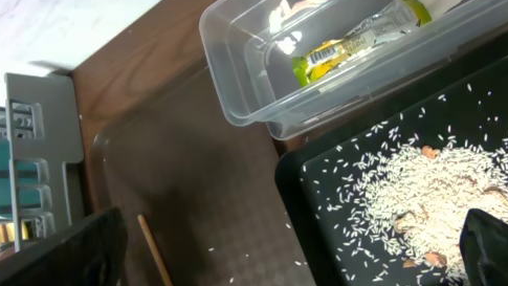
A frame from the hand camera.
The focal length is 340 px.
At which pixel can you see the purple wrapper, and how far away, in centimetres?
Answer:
purple wrapper not found
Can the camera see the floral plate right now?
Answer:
no
